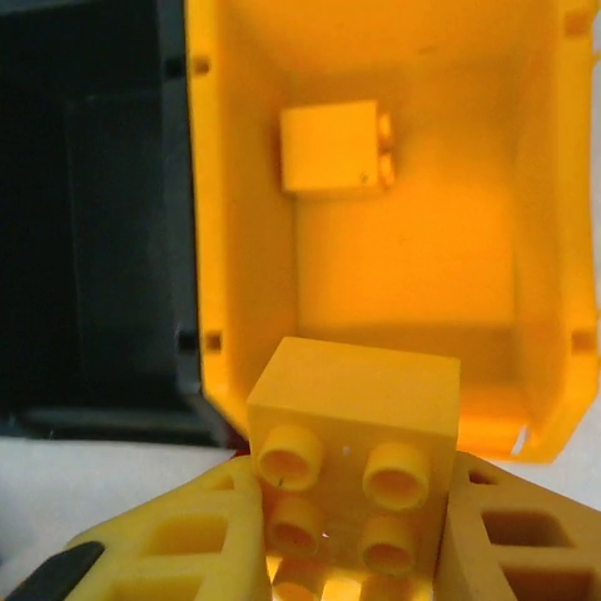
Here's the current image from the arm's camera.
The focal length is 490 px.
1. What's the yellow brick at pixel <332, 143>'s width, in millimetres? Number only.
41
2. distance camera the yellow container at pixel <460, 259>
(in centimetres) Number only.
21.8
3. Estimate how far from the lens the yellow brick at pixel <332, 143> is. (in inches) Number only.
7.6
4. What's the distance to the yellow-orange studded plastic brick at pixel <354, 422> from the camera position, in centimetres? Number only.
6.8
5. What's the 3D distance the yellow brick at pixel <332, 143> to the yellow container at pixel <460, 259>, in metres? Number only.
0.075
